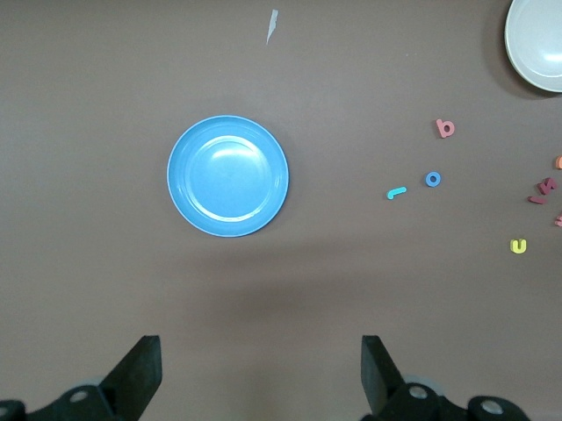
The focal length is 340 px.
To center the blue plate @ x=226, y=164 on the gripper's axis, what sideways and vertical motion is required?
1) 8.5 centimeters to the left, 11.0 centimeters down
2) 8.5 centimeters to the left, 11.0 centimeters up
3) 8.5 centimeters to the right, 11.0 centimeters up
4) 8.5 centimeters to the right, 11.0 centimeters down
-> 2) 8.5 centimeters to the left, 11.0 centimeters up
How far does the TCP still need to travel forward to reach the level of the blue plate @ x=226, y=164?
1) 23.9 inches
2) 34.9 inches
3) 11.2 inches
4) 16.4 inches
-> 4) 16.4 inches
